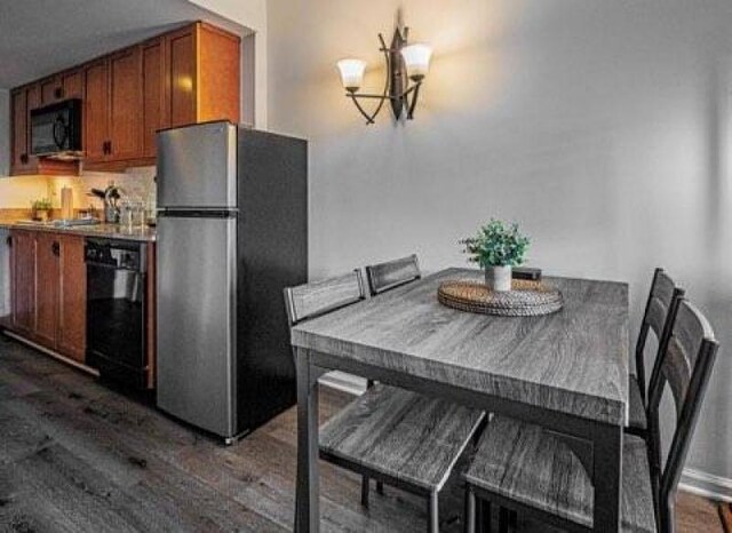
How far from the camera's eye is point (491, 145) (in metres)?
2.24

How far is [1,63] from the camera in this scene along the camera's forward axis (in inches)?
149

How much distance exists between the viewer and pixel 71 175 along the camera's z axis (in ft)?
14.7

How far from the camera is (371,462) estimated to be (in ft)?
3.86

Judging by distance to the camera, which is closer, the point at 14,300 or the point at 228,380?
the point at 228,380

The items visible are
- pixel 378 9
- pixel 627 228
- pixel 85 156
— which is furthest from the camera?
pixel 85 156

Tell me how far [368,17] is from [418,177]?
3.18ft

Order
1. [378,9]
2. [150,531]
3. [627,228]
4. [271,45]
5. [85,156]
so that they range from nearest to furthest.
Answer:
[150,531]
[627,228]
[378,9]
[271,45]
[85,156]

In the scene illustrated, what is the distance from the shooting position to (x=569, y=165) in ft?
6.69

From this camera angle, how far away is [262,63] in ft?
10.0

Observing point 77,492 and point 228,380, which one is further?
point 228,380

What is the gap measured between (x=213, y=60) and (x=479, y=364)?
2.78 meters

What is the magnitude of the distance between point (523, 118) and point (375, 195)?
888 mm

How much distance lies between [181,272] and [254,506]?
119 cm

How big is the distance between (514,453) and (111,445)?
75.3 inches

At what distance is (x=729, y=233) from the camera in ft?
5.72

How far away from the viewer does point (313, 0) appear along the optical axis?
2818mm

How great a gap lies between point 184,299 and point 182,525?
1.07 meters

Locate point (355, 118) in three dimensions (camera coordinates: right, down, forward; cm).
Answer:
(-6, -87, 269)

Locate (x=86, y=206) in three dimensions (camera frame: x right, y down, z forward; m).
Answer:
(-2.74, -0.59, 4.51)

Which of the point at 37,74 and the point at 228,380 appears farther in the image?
the point at 37,74

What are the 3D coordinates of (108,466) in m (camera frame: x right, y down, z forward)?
(-1.13, 0.87, 2.01)

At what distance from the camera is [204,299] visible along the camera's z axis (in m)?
2.27
